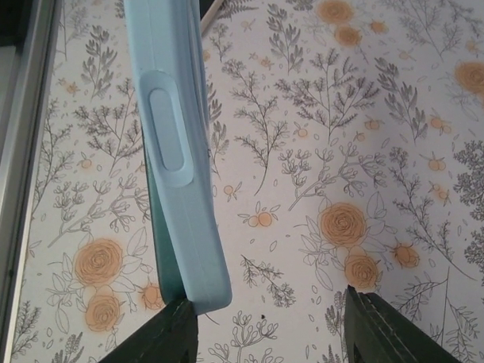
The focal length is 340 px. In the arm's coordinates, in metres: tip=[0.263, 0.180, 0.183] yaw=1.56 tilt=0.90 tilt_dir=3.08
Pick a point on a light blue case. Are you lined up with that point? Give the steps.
Light blue case: pixel (163, 20)
Going straight down, the gripper lands at: (268, 344)
Gap right in the picture ≈ -0.028 m
Gap up in the picture ≈ 0.057 m
Picture right, in the arm's axes = (cos(yaw), sin(yaw)) = (cos(1.56), sin(1.56)) = (0.011, 1.000)
Picture up, in the arm's axes = (-sin(yaw), cos(yaw)) = (-1.000, 0.011)
Move = gap right × picture right + gap up × picture up = -0.028 × (0.011, 1.000) + 0.057 × (-1.000, 0.011) = (-0.057, -0.027) m
New position = tip + move = (0.263, 0.180) + (-0.057, -0.027) = (0.206, 0.153) m
Distance to move = √((-0.057)² + (-0.027)²) = 0.063 m
Lined up (within 0.02 m)? 0.063 ≥ 0.02, so no
